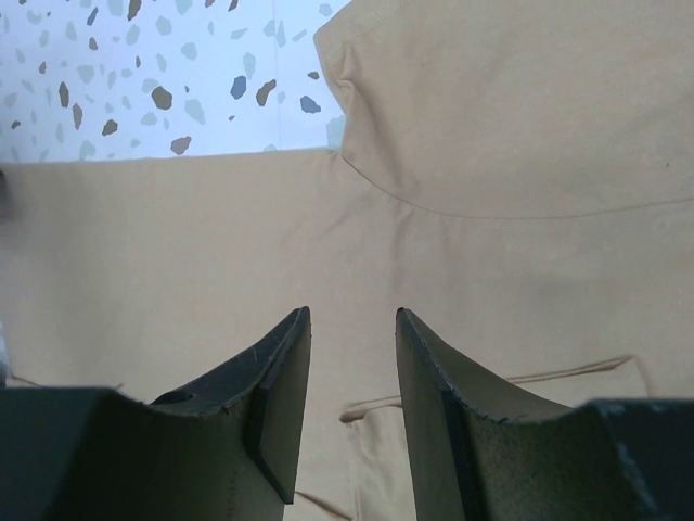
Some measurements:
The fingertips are 114 millimeters off the table.
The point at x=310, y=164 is 0 millimeters above the table.
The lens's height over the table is 246 millimeters.
